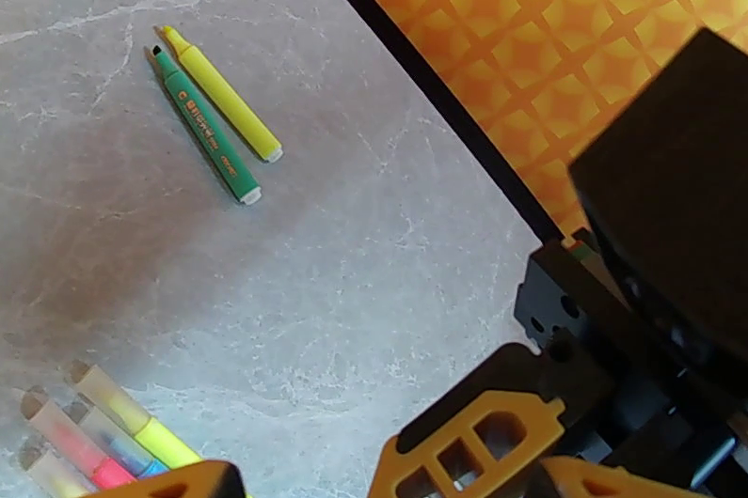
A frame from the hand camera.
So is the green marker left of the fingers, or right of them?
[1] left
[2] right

1

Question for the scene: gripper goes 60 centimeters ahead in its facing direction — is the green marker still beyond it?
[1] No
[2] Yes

1

